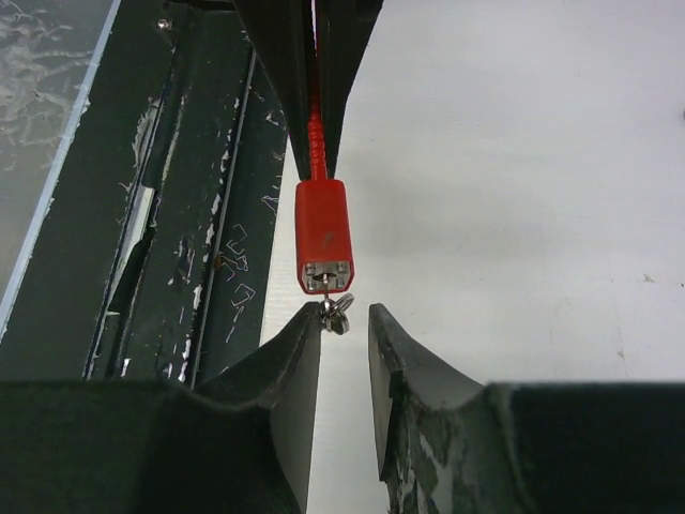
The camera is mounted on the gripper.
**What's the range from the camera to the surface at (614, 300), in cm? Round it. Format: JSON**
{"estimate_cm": 29}

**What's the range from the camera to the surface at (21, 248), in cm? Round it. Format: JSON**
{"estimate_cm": 29}

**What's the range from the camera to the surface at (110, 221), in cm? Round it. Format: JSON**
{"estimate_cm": 29}

